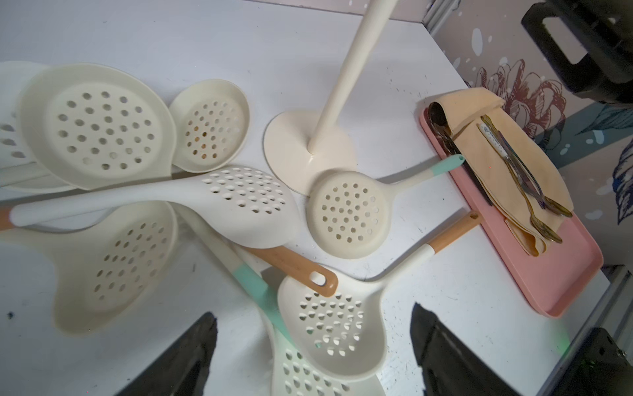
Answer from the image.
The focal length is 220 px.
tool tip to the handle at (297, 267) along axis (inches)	4
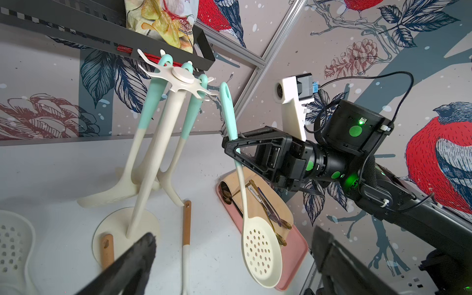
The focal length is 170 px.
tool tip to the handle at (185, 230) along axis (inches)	10
